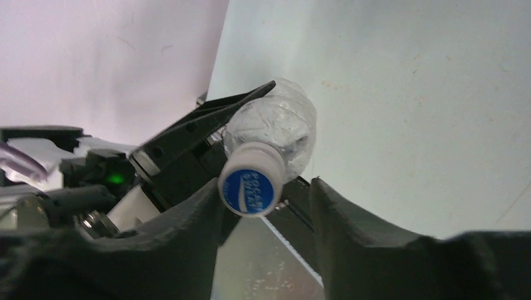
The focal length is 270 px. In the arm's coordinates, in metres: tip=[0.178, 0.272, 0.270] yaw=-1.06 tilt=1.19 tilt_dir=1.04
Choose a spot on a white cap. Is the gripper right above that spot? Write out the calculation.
White cap: at (253, 173)
Going straight down, the gripper lands at: (443, 170)
Offset right in the picture: about 0.020 m, after correcting for the viewing angle (in raw pixels, the point is left of the landing spot)
Offset up in the picture: about 0.006 m
Picture right, in the arm's axes = (cos(yaw), sin(yaw)) = (cos(-1.06), sin(-1.06)) = (0.489, -0.872)
Picture up, in the arm's axes = (-sin(yaw), cos(yaw)) = (0.872, 0.489)
Move = offset right * picture right + offset up * picture up = 0.020 * (0.489, -0.872) + 0.006 * (0.872, 0.489) = (0.015, -0.015) m
New position = tip + move = (0.178, 0.272) + (0.015, -0.015) = (0.193, 0.257) m
Distance to move = sqrt(0.015^2 + (-0.015)^2) = 0.021 m
Lined up (within 0.02 m)? 0.021 >= 0.02, so no
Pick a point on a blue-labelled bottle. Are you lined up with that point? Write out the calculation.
Blue-labelled bottle: at (270, 132)
Going straight down, the gripper lands at: (443, 170)
Offset right in the picture: about -0.003 m
Offset up in the picture: about 0.028 m
Picture right, in the arm's axes = (cos(yaw), sin(yaw)) = (cos(-1.06), sin(-1.06)) = (0.489, -0.872)
Picture up, in the arm's axes = (-sin(yaw), cos(yaw)) = (0.872, 0.489)
Move = offset right * picture right + offset up * picture up = -0.003 * (0.489, -0.872) + 0.028 * (0.872, 0.489) = (0.023, 0.016) m
New position = tip + move = (0.178, 0.272) + (0.023, 0.016) = (0.201, 0.288) m
Distance to move = sqrt(0.023^2 + 0.016^2) = 0.028 m
Lined up (within 0.02 m)? 0.028 >= 0.02, so no
